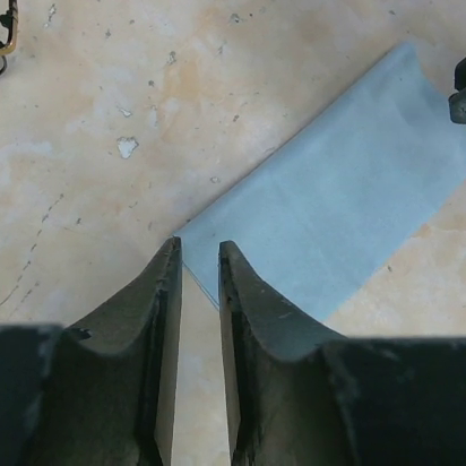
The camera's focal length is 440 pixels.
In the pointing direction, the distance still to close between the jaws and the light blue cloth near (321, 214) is 1.4 inches.
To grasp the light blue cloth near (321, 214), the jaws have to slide right.
